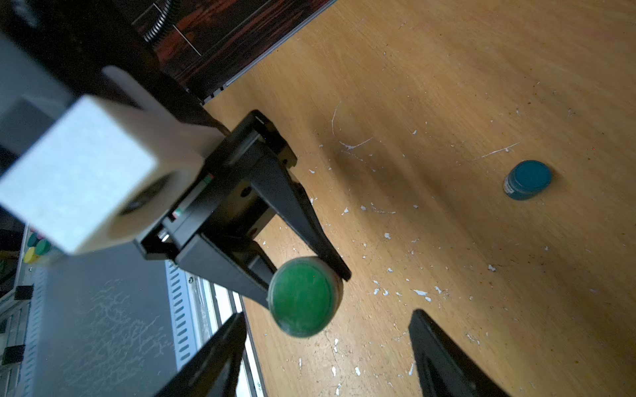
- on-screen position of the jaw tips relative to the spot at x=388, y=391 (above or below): Above
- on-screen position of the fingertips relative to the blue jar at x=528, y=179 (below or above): Below
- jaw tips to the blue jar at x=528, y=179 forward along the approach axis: 156 mm
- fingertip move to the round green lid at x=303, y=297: Left by 9 mm, up by 7 mm and forward by 7 mm
